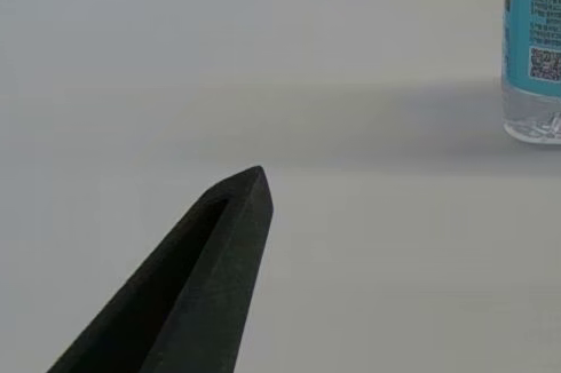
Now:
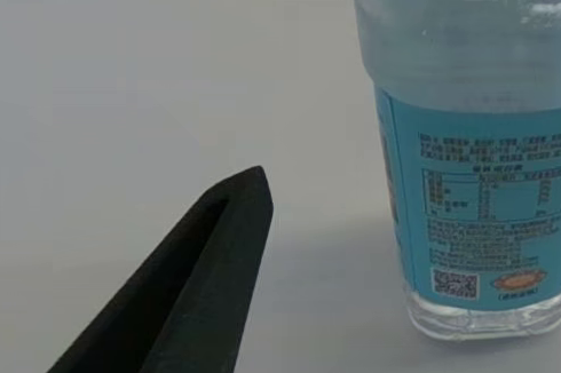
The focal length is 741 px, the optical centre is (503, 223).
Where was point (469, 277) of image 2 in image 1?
[557, 55]
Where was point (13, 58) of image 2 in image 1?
out of view
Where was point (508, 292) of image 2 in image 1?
out of view
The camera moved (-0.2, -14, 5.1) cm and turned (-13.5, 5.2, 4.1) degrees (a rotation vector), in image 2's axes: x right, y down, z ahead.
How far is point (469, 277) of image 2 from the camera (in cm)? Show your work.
Match in image 1: (557, 55)
Lens distortion: small
With the camera's turn undone = (557, 55) rotated by (13.5, -5.2, -4.1) degrees = (471, -144)
Shift in y = -144 − 277 = -421 px
Pixels from centre = -144 − 223 = -367 px
Depth = (focal length × move down − pixels from centre × move ahead) / shift = (741 × (-14) − (-367) × 5.1) / (-421) = (-10374 − (-1871.7)) / (-421) = -8502.3 / (-421) = 20.2 cm
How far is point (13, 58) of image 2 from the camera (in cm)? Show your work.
Match in image 1: out of view, so can't triangulate
Depth ≈ 30.3 cm
